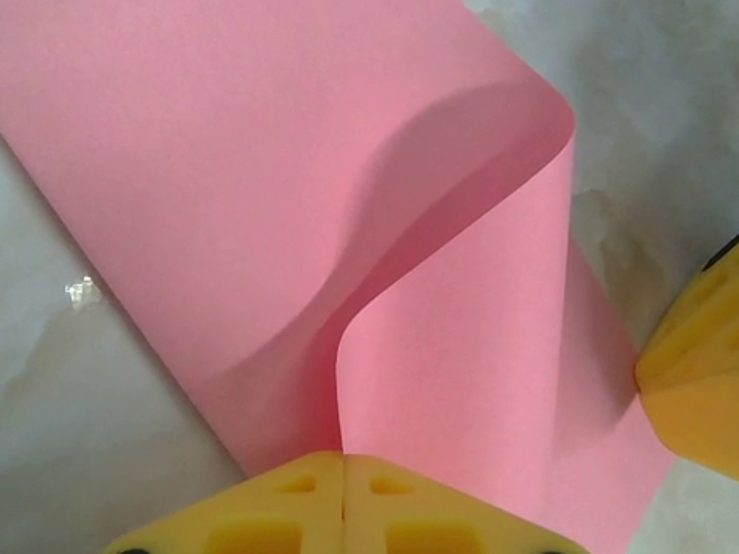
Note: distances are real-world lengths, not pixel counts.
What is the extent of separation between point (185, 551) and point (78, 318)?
40 millimetres

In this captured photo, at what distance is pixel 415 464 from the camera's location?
0.360 feet

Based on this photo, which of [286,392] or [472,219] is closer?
[286,392]

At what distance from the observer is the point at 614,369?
0.491 feet

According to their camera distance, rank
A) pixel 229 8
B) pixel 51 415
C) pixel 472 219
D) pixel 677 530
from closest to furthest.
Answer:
1. pixel 51 415
2. pixel 229 8
3. pixel 472 219
4. pixel 677 530

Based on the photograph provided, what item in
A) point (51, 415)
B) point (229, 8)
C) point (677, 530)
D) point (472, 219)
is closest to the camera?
point (51, 415)

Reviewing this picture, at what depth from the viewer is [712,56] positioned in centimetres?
19.4

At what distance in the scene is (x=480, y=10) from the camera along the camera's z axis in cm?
14.1

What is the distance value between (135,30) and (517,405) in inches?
3.70

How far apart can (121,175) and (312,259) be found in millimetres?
34

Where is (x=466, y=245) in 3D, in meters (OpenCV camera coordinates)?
(0.018, -0.006, 0.119)

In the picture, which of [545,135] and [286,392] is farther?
[545,135]

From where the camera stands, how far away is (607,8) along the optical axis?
6.61 inches

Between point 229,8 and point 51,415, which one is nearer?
point 51,415

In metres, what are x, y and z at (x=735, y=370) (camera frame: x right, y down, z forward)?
(0.064, 0.016, 0.112)

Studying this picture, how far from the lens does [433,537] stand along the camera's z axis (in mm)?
72

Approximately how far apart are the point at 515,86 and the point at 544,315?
52 mm

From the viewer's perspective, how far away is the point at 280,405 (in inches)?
4.03

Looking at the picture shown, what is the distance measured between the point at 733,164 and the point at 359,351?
0.15 metres

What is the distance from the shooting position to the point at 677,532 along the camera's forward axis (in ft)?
0.52

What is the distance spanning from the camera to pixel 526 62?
0.484 ft

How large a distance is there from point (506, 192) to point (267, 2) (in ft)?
0.20

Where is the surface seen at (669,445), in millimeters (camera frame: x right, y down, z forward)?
(68, 38, 146)
